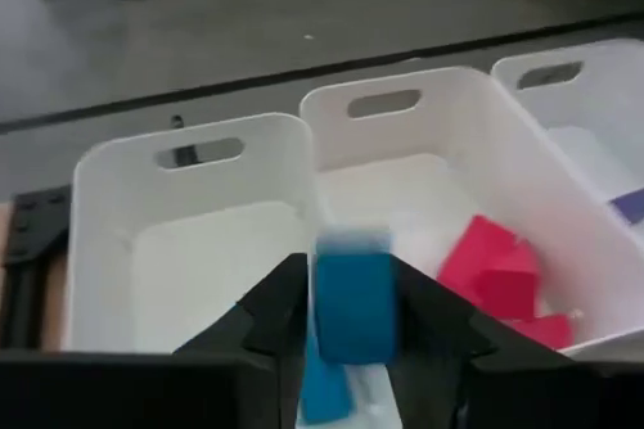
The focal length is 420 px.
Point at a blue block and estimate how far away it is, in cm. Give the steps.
Pixel: (356, 305)
Edges: (314, 299), (396, 299)
Apparent size = 396 − 314 = 82 px
Physical size ≈ 1.7 cm
Depth = focal length × physical size ÷ apparent size = 420 × 1.7 ÷ 82 = 8.7 cm
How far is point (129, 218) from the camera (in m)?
0.284
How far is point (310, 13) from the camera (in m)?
2.115
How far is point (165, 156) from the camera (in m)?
0.272
